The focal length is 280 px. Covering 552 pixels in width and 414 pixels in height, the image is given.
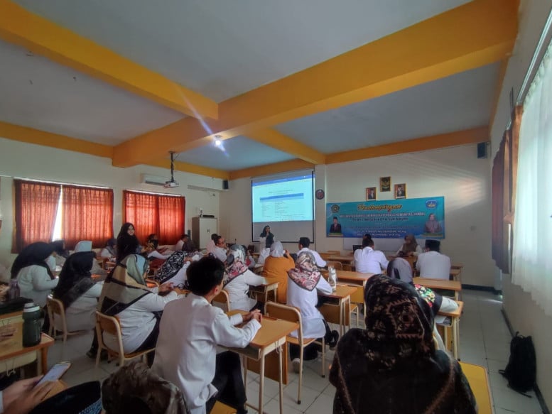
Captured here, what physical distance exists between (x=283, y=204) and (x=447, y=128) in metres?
4.57

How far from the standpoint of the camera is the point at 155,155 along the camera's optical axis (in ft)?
18.7

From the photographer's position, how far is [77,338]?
3.61 meters

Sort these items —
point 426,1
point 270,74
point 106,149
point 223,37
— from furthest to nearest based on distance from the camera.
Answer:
point 106,149, point 270,74, point 223,37, point 426,1

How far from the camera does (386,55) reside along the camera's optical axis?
9.35ft

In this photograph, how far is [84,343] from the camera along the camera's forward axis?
3466 mm

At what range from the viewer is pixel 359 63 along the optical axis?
303 cm

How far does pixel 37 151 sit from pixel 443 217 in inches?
335

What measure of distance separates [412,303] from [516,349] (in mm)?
2215

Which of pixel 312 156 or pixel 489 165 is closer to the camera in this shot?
pixel 489 165

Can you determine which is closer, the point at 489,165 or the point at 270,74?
the point at 270,74

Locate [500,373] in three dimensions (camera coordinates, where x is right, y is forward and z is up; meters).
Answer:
(2.09, 2.57, -1.55)

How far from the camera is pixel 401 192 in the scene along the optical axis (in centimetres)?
659

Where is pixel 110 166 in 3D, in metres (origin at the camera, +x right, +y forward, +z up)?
(-3.92, 6.81, 0.96)

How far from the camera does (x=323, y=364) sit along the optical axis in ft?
8.49

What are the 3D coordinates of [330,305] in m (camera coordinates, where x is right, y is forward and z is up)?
(0.62, 3.14, -1.11)

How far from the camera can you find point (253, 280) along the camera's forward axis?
345 centimetres

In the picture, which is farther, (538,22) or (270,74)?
(270,74)

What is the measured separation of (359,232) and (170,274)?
486cm

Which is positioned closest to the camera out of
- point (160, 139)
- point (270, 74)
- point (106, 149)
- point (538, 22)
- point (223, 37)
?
point (538, 22)

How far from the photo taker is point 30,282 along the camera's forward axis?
3397 millimetres

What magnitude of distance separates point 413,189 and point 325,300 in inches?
175

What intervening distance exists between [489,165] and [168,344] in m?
6.61
